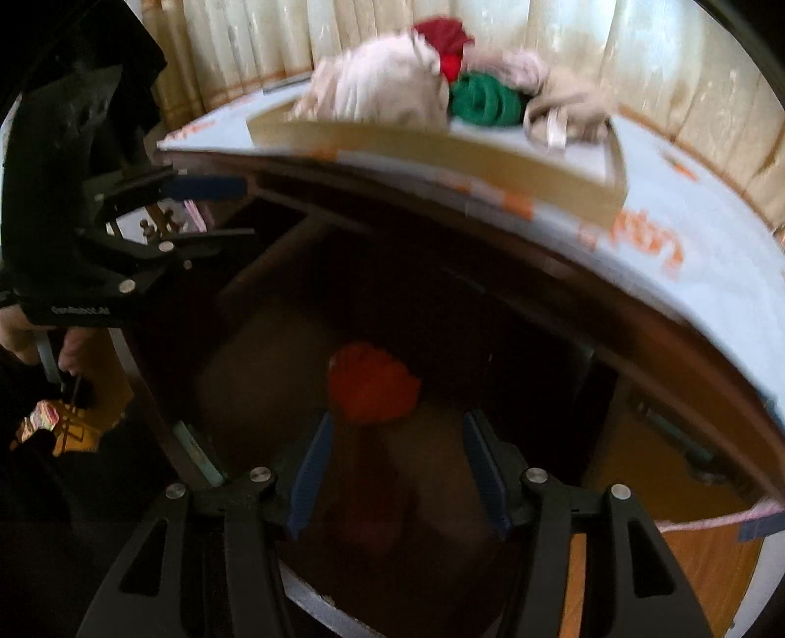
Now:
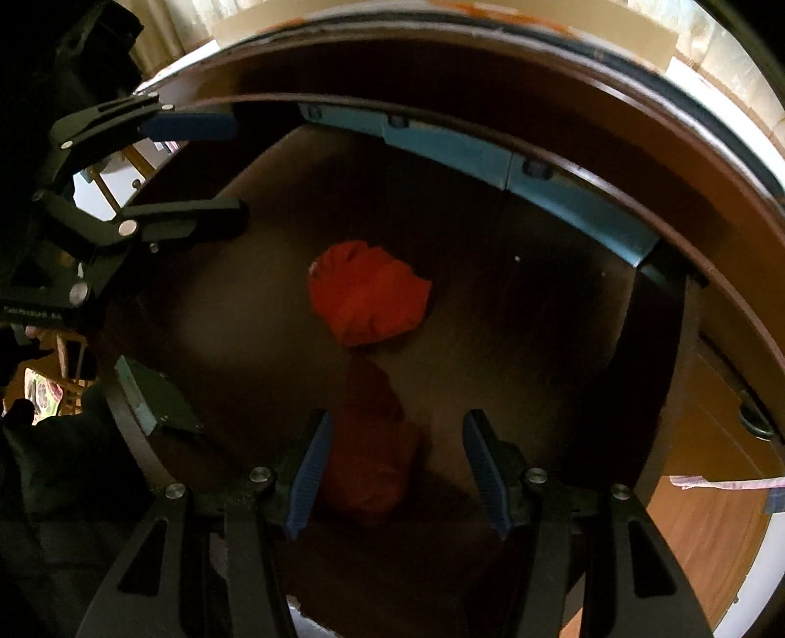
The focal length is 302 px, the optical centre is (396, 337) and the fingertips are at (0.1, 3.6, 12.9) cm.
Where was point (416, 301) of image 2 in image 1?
[410, 394]
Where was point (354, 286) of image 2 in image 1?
[363, 380]
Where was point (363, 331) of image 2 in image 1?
[369, 415]
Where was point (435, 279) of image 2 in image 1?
[425, 380]
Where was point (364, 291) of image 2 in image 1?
[370, 384]
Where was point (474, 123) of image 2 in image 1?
[458, 261]
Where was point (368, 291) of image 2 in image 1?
[373, 385]
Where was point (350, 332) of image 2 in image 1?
[358, 416]
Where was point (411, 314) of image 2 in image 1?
[405, 404]
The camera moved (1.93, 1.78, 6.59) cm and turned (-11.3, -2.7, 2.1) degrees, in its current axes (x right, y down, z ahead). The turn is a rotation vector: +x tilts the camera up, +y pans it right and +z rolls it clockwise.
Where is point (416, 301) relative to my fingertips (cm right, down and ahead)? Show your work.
Match in image 1: (410, 394)
Lens distortion: small
Without the rotation = (410, 394) rotated by (11.3, 2.7, -2.1) degrees = (425, 333)
Disparity in y = 333 − 301 = 32 px
Pixels from centre = 333 − 337 = -4 px
Depth = (focal length × move down − pixels from centre × move ahead) ÷ disparity = (302 × 1.78 − (-4) × 6.59) ÷ 32 = (537.56 − (-26.36)) ÷ 32 = 563.92 ÷ 32 = 17.6 cm
Right of the camera = (x − centre x) × depth ÷ focal length = (416 − 396) × 17.6 ÷ 302 = 1.2 cm
Down from the camera = (y − centre y) × depth ÷ focal length = (301 − 337) × 17.6 ÷ 302 = -2.1 cm
Offset = (right, down, depth) − fingertips = (1.2, -2.1, 17.6) − (0.1, 3.6, 12.9) = (1.1, -5.7, 4.7) cm
Would closing now pinch that exact spot? no
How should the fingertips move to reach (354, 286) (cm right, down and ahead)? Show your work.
Match in image 1: (363, 380)
Lens distortion: small
Without the rotation = (363, 380) rotated by (11.3, 2.7, -2.1) degrees = (378, 321)
Disparity in y = 321 − 286 = 35 px
Pixels from centre = 321 − 337 = -16 px
Depth = (focal length × move down − pixels from centre × move ahead) ÷ disparity = (302 × 1.78 − (-16) × 6.59) ÷ 35 = (537.56 − (-105.44)) ÷ 35 = 643 ÷ 35 = 18.4 cm
Right of the camera = (x − centre x) × depth ÷ focal length = (354 − 396) × 18.4 ÷ 302 = -2.6 cm
Down from the camera = (y − centre y) × depth ÷ focal length = (286 − 337) × 18.4 ÷ 302 = -3.1 cm
Offset = (right, down, depth) − fingertips = (-2.6, -3.1, 18.4) − (0.1, 3.6, 12.9) = (-2.7, -6.7, 5.5) cm
Would closing now pinch that exact spot? no
